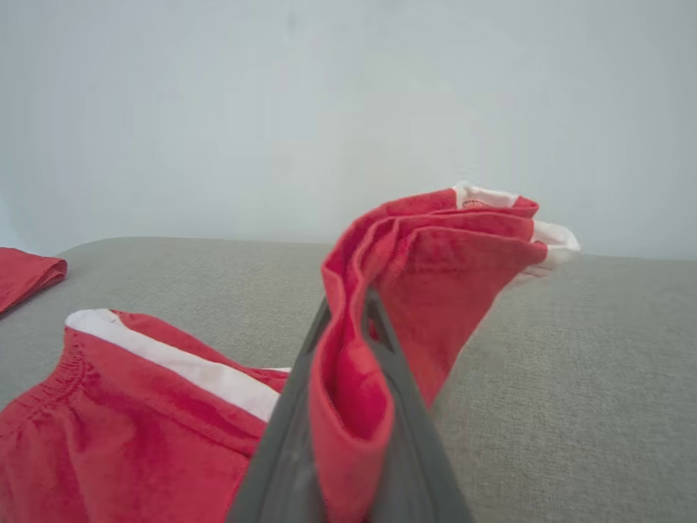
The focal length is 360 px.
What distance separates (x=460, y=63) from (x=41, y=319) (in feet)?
1.840

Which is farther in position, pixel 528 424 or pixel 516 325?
pixel 516 325

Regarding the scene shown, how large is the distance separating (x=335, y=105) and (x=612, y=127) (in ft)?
1.194

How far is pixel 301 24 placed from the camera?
508 mm

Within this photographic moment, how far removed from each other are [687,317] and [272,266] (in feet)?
1.220

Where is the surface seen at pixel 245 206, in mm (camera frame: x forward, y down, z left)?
(677, -101, 191)

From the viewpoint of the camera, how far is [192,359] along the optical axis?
201 mm

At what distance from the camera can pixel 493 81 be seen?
449 millimetres

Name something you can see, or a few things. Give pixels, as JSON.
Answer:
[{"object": "cloth", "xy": [422, 269]}]

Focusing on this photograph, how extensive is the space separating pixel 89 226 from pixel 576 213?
101.3 cm

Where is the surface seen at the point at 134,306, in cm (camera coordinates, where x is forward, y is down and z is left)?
(35.7, 4.5, 21.3)

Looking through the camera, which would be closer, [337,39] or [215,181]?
[337,39]

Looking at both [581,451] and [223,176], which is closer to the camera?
[581,451]

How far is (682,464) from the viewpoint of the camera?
149 millimetres

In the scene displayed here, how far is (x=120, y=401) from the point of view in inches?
7.54

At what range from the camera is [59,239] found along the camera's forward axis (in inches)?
37.11

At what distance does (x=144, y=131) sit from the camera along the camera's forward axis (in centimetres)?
68.5

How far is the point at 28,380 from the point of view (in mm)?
281
